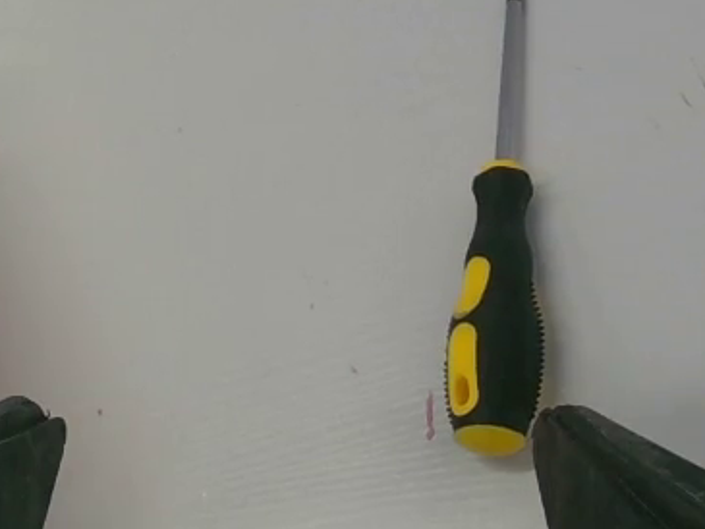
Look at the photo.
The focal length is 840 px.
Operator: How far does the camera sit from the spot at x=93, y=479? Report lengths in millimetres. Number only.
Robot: 301
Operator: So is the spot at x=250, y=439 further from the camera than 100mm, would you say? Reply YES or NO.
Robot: YES
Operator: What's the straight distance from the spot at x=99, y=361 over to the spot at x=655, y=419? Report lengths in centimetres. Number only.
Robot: 20.5
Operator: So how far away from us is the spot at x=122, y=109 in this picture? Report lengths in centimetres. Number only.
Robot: 38.8
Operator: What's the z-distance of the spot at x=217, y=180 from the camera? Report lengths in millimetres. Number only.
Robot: 345
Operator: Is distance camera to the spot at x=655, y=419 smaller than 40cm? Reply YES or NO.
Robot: YES
